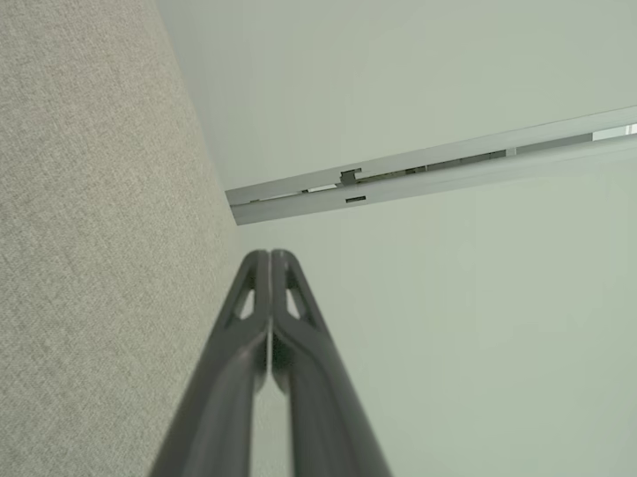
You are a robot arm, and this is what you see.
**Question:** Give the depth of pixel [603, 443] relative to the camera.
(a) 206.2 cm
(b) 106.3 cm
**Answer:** (b) 106.3 cm

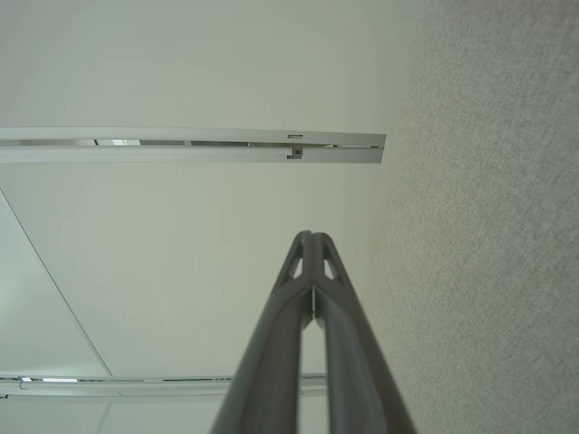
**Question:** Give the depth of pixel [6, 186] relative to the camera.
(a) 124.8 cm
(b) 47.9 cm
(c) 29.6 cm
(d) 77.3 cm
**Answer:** (d) 77.3 cm

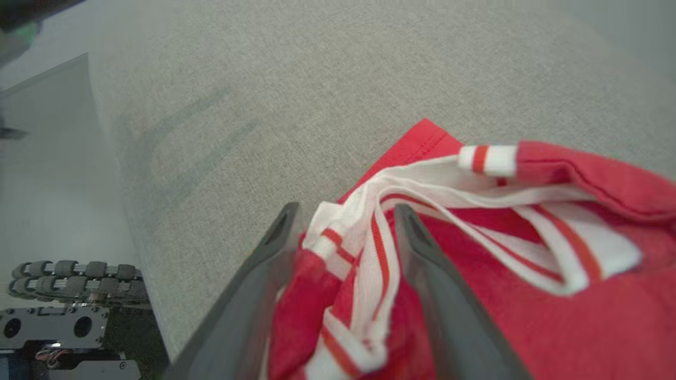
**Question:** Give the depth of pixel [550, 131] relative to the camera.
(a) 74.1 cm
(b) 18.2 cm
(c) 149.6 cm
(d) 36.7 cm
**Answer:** (b) 18.2 cm

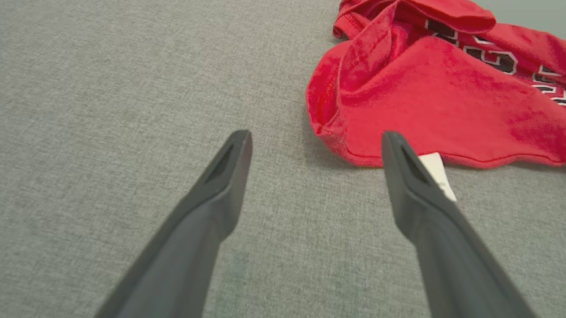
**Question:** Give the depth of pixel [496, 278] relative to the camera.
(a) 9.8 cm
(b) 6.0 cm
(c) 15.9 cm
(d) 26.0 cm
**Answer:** (b) 6.0 cm

